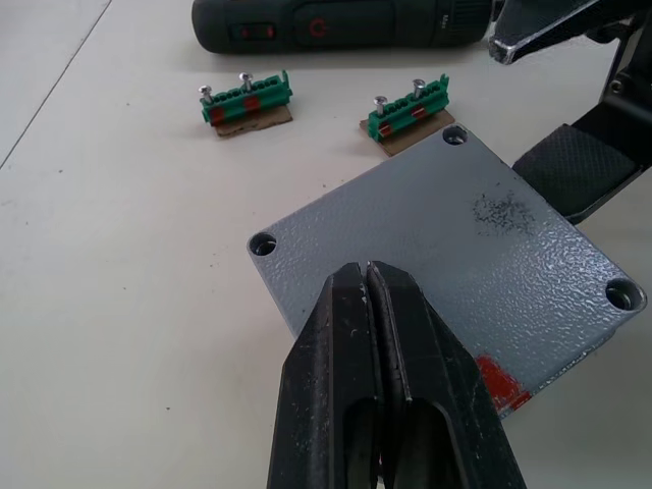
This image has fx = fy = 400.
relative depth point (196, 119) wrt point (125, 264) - 5 centimeters
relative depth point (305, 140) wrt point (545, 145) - 8 centimeters
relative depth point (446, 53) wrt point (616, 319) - 15 centimeters
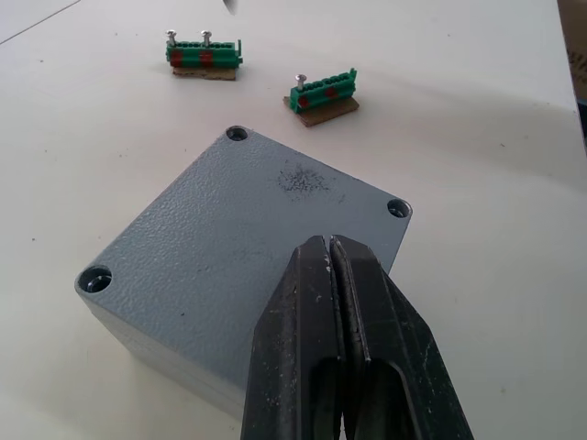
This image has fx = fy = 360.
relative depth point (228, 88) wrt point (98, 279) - 14 centimeters
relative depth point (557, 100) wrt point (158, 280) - 19 centimeters
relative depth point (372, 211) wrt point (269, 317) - 4 centimeters
